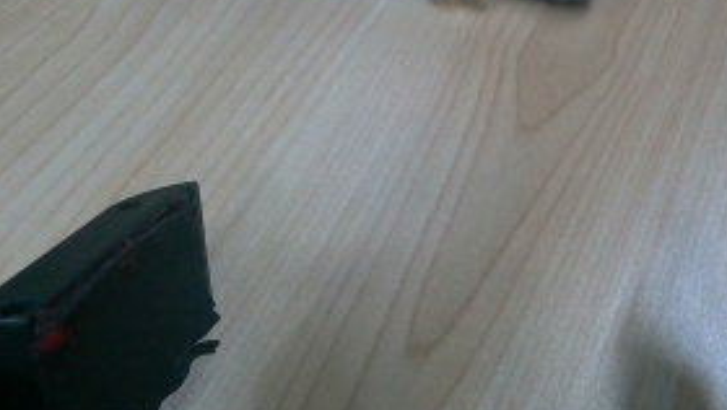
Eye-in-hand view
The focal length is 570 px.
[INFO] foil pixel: not in frame
[INFO] the spot at pixel <167, 19> vs the pale wooden table at <419, 190> depth delta: 0.039m
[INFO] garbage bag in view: NO
